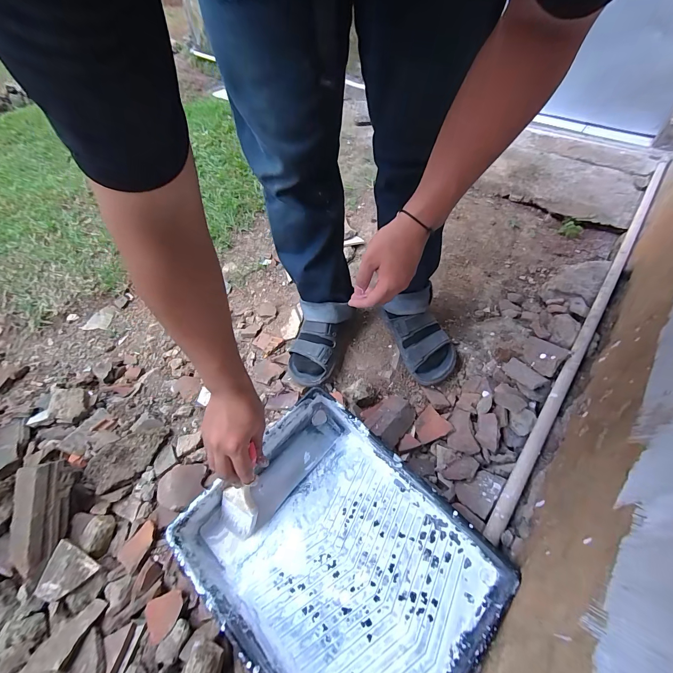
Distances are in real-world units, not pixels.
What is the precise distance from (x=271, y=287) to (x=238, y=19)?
1.990 ft

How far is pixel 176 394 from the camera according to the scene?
2.225ft

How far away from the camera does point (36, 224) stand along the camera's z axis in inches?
44.61

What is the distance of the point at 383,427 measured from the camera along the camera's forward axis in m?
0.57

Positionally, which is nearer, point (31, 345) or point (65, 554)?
point (65, 554)

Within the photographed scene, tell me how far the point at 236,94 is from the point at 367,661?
0.72 meters

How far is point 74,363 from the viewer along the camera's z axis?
2.600 feet

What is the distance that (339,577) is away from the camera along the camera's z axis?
39.9 centimetres

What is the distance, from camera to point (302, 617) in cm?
37.8

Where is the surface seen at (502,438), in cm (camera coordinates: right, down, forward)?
(29.1, 17.9, 53.8)

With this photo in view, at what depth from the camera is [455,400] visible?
2.047 feet

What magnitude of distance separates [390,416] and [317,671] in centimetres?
35.4

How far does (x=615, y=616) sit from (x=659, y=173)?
1.32 m

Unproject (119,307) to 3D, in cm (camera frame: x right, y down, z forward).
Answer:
(-64.3, -8.6, 90.9)

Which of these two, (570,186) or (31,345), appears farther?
(570,186)

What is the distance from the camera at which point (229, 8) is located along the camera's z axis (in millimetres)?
346

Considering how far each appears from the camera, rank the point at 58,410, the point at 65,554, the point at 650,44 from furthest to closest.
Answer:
the point at 650,44 → the point at 58,410 → the point at 65,554

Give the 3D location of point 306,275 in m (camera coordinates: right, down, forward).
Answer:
(-0.059, -0.119, 0.601)

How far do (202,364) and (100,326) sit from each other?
2.483 feet

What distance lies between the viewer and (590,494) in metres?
0.34

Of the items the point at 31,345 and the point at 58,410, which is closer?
the point at 58,410

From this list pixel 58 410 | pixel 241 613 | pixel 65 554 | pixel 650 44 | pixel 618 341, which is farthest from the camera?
pixel 650 44

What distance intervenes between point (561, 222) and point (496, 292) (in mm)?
405
